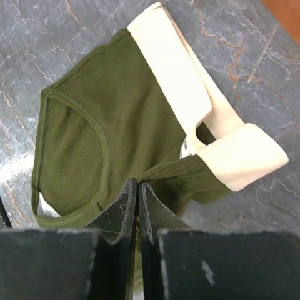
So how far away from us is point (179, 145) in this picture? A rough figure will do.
235 mm

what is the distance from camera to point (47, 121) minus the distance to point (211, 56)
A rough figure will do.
42 mm

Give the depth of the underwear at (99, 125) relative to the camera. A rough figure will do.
251 mm

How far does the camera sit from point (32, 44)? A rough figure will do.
267 mm

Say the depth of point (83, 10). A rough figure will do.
249 mm

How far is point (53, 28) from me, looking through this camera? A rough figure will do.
259 mm

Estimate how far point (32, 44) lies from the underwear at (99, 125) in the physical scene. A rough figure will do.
123 mm

